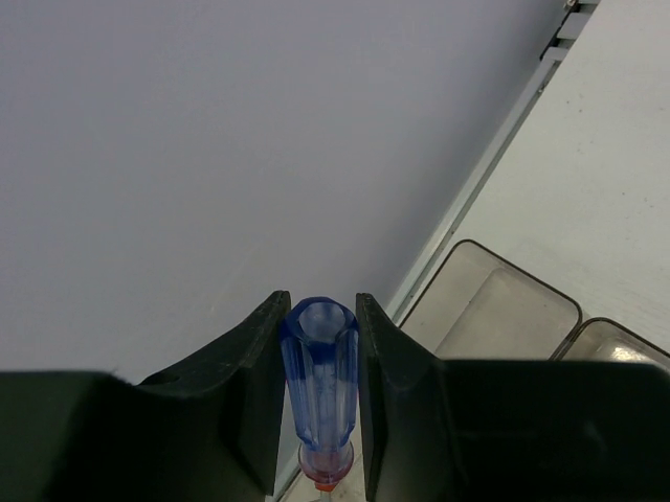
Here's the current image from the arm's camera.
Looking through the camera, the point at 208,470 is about 6.2 cm away.
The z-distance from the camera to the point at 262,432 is 9.1 cm.
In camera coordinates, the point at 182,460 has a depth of 5.5 cm.
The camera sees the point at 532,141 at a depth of 28.6 cm.
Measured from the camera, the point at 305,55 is 22.8 cm away.
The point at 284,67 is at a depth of 22.4 cm.
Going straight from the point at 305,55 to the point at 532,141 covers 16.9 cm.
